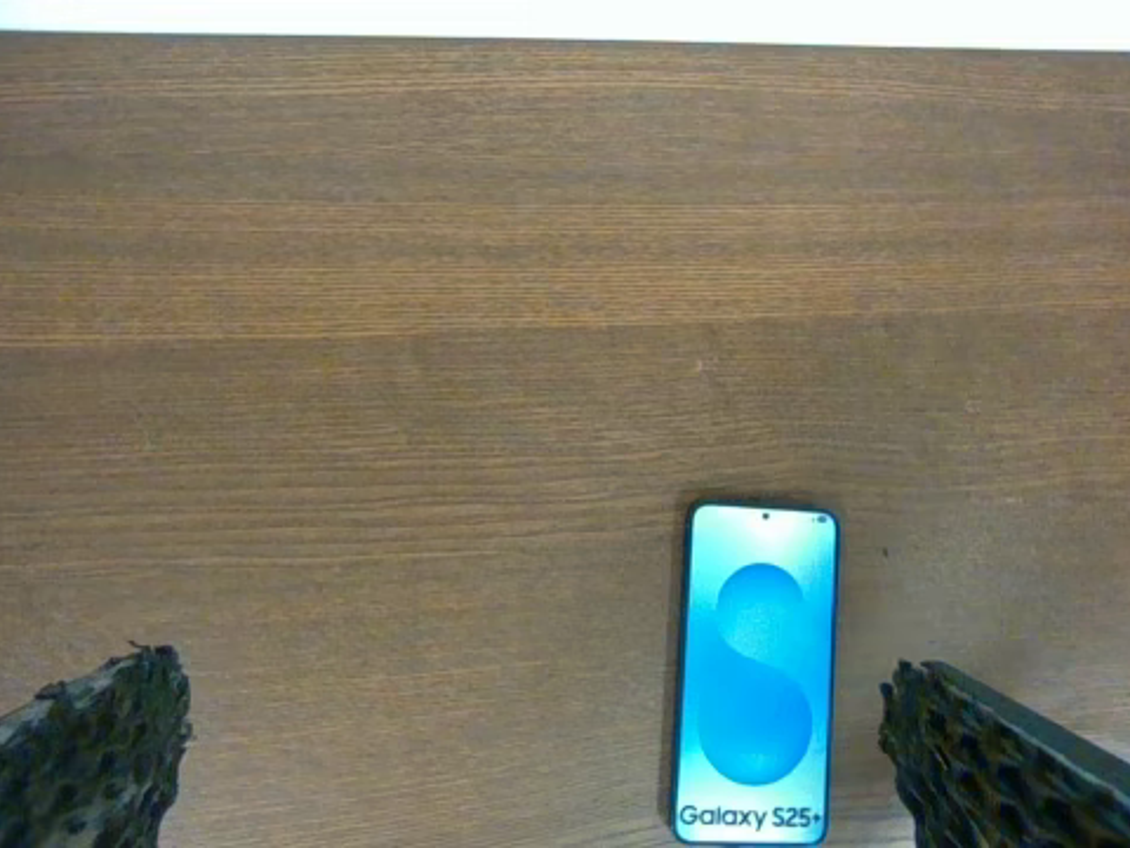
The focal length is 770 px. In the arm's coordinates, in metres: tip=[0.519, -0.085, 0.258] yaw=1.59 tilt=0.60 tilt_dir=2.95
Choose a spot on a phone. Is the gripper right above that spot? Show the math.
Phone: pixel (761, 545)
Going straight down, the gripper lands at: (467, 567)
Offset right in the image ≈ 0.141 m
Offset up in the image ≈ 0.011 m
Image right, in the arm's axes = (cos(yaw), sin(yaw)) = (cos(1.59), sin(1.59)) = (-0.019, 1.000)
Image up, in the arm's axes = (-sin(yaw), cos(yaw)) = (-1.000, -0.019)
Move = offset right × image right + offset up × image up = 0.141 × (-0.019, 1.000) + 0.011 × (-1.000, -0.019) = (-0.014, 0.141) m
New position = tip + move = (0.519, -0.085) + (-0.014, 0.141) = (0.505, 0.056) m
Length of the move = √((-0.014)² + 0.141²) = 0.142 m
Lined up (within 0.02 m)? 0.142 ≥ 0.02, so no
